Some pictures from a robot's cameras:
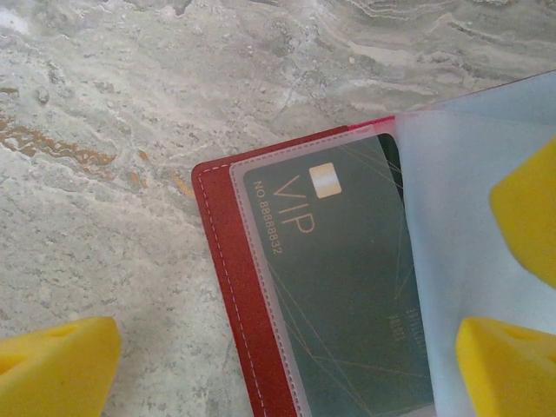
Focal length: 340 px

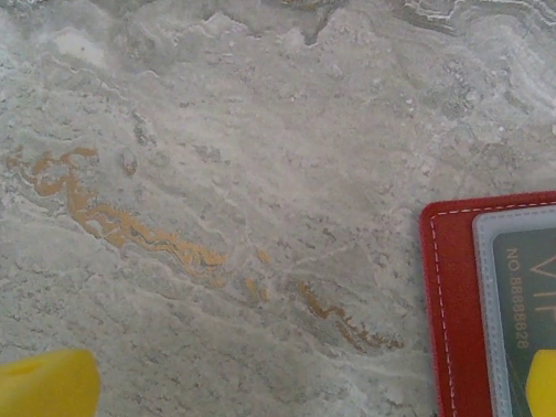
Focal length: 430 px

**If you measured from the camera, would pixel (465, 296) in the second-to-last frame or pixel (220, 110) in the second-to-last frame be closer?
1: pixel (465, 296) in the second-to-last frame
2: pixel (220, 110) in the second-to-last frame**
1

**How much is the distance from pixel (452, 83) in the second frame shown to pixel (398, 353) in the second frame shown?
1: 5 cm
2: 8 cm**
2

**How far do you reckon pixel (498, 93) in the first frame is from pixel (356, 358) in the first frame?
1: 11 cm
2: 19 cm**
1

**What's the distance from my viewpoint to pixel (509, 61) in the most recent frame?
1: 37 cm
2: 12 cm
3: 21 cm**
2

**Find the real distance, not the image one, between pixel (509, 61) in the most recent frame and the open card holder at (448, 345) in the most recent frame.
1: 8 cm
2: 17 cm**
1

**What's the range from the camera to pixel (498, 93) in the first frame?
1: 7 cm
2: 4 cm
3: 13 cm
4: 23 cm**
3

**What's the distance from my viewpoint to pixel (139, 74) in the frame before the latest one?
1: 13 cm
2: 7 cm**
1

